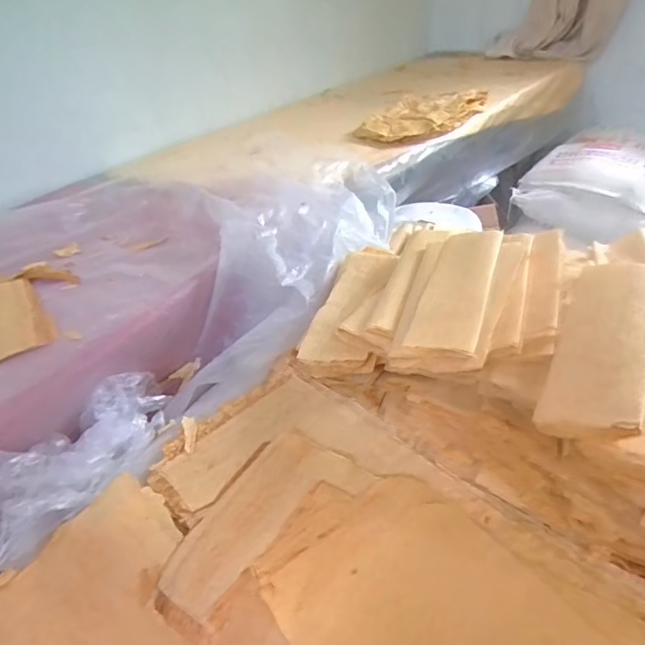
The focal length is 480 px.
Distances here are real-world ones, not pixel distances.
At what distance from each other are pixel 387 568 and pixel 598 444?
0.274 meters

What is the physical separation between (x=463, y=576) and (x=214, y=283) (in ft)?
2.178

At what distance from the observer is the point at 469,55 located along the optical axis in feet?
7.120

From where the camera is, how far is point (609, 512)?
577 millimetres

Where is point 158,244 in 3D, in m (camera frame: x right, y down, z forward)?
(-0.374, -0.179, 1.099)

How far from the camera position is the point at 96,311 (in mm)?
916

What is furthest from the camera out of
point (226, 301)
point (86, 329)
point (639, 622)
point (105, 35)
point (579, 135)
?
point (579, 135)

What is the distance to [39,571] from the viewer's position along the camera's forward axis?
642 mm

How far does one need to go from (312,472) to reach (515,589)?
0.292 meters

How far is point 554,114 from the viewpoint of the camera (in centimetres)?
207.0

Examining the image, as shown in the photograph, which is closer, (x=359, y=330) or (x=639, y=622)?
(x=639, y=622)

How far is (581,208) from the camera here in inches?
66.65

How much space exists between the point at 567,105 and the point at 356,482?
2.115 m

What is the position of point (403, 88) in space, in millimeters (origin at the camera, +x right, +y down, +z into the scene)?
(324, -935, 1918)

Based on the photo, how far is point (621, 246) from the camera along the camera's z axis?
91.4 centimetres

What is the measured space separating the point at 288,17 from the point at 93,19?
92.0 centimetres

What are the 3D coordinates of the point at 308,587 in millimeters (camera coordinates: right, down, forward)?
(-17, 309, 560)

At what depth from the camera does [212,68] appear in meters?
1.975

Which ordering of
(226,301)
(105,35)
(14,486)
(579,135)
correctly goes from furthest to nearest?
(579,135), (105,35), (226,301), (14,486)

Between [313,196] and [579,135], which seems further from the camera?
[579,135]

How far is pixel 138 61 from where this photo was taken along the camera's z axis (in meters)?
1.694

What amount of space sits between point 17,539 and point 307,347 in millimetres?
476

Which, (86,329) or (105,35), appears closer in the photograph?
(86,329)
